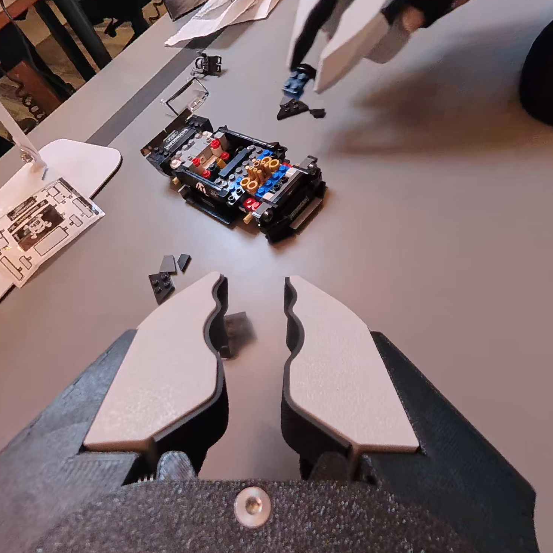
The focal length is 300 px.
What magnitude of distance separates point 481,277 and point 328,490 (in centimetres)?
17.0

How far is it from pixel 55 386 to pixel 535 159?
36.1 centimetres

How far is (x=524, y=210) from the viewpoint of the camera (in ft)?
0.634

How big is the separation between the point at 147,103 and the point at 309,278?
352 mm

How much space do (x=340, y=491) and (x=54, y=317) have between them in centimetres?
27.7

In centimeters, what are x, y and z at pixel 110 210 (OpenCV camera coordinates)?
(-16.8, -6.3, 29.9)

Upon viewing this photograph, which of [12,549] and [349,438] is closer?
[12,549]

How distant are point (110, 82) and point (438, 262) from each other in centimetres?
53.0

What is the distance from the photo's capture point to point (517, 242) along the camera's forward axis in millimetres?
183

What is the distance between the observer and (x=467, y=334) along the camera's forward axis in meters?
0.163

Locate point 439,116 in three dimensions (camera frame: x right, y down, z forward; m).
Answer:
(0.125, -0.121, 0.253)

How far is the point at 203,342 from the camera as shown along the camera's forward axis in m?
0.085

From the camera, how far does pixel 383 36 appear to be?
0.210 m

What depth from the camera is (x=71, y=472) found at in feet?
0.168

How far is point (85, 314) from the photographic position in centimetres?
23.5

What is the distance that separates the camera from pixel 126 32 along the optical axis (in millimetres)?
2240

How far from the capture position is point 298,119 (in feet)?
0.975

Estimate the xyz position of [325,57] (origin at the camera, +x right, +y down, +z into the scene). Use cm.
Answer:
(3.1, -14.6, 22.0)

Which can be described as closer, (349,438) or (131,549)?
(131,549)

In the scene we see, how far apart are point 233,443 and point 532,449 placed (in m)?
0.138
